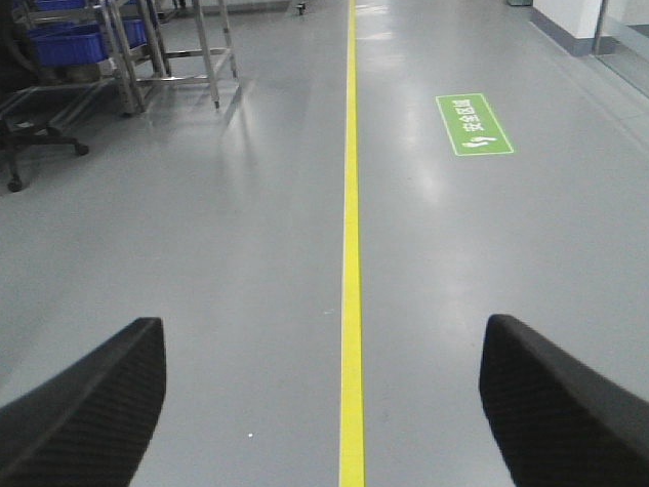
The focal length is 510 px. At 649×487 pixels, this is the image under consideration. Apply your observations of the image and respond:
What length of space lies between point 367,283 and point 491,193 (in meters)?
0.757

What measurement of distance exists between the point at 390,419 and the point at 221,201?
1.269m

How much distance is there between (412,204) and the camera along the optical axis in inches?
81.22

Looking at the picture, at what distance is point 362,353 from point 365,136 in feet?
4.760

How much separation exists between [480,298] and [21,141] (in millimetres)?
2422

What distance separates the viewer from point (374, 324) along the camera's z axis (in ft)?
5.044

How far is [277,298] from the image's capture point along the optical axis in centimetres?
165.9

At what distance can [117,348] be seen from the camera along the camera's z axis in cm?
10.0

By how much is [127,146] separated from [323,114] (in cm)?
109.9

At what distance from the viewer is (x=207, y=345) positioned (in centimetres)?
152.0

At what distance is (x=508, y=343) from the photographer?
0.345 ft

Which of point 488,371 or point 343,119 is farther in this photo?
point 343,119

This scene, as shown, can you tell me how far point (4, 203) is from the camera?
7.684 feet

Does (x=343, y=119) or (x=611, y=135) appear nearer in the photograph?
(x=611, y=135)

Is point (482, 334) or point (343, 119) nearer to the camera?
point (482, 334)

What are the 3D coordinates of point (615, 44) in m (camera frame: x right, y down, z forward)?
(1.810, -1.240, 3.129)

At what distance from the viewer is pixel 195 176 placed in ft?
7.894

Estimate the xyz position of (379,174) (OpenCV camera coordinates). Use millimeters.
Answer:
(252, -313, 2285)

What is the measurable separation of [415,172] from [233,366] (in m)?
1.254

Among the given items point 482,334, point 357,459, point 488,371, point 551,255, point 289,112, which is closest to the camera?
point 488,371

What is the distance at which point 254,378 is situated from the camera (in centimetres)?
140.5

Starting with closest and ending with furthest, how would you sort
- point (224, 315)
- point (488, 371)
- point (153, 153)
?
point (488, 371)
point (224, 315)
point (153, 153)

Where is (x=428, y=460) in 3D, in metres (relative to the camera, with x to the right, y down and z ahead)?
(0.237, 0.497, 1.184)
